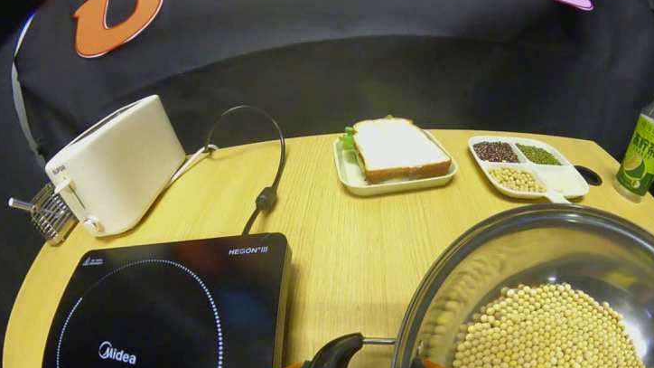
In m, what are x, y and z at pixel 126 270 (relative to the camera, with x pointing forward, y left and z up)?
(0.202, 0.183, -0.072)

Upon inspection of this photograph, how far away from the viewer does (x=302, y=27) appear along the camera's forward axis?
16.96 inches

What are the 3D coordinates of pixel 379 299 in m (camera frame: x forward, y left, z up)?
(0.200, -0.039, -0.099)

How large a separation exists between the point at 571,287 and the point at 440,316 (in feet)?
0.418

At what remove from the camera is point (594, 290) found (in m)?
0.140

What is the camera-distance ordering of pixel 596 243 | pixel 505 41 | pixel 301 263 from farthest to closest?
pixel 505 41 → pixel 301 263 → pixel 596 243

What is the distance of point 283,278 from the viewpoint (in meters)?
0.184

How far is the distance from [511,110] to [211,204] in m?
0.569

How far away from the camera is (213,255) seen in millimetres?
205

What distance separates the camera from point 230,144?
1.789 ft

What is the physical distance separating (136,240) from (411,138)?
1.238ft

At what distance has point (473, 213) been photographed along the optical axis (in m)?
0.268

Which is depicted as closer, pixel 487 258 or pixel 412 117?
pixel 487 258

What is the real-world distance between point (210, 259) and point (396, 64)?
44.9 centimetres

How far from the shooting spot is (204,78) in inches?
18.64

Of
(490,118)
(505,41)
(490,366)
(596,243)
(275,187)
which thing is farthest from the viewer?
(490,118)

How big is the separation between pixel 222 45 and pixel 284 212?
381 mm

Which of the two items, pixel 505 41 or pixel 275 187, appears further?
pixel 505 41

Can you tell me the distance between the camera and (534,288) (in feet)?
0.532

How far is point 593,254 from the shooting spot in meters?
0.146

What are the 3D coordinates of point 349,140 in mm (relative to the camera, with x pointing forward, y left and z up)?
(376, -27, 65)

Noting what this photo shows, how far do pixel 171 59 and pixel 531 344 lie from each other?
67.2 centimetres

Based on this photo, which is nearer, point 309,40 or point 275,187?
point 275,187
